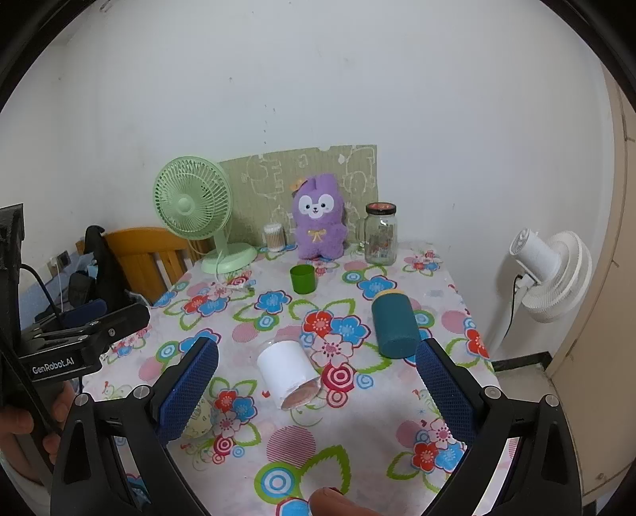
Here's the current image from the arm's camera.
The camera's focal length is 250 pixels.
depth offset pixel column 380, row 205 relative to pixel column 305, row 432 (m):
0.293
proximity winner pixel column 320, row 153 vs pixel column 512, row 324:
pixel column 320, row 153
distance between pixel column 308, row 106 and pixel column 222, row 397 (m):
0.677
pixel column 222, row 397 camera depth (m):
0.298
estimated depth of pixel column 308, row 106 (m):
0.546
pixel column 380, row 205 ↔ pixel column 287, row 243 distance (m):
0.330
